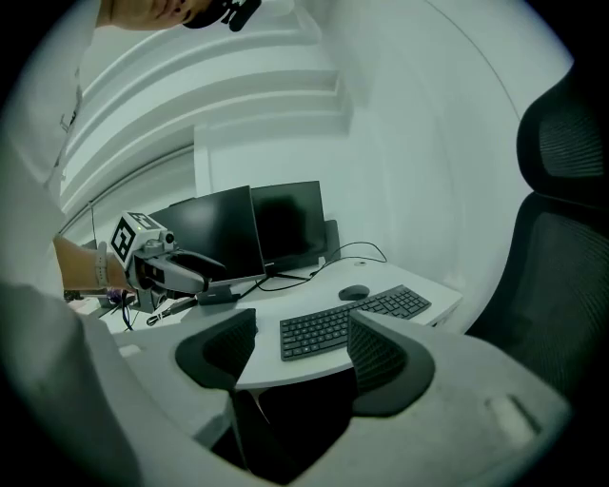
**Question:** Kindly provide the distance between the spot at pixel (399, 278) and the spot at pixel (237, 278). (in centimeters) Roughly is fine. Return JSON.
**Answer:** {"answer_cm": 61}

**Question:** Is the spot at pixel (223, 209) less than 60 cm out from the lens? Return JSON.
**Answer:** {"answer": true}

**Question:** Could you estimate how far the spot at pixel (195, 131) is from the camera in centimeters? Roughly is fine. Return JSON.
**Answer:** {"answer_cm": 64}

**Question:** How far does the spot at pixel (399, 278) lie from the point of view of this shot in centimeters? Roughly is fine. Return JSON.
**Answer:** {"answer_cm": 51}

**Question:** How long would a straight line from the spot at pixel (431, 269) to the spot at pixel (195, 131) be in centimeters? Roughly is fine. Return JSON.
**Answer:** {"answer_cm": 151}

